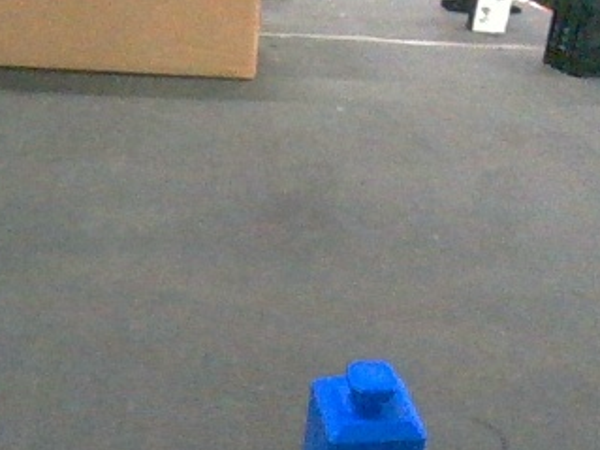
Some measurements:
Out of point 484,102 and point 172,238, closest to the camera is point 172,238.
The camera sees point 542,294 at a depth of 0.618 meters.
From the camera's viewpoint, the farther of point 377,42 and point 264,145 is point 377,42.
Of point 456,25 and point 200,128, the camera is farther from point 456,25.
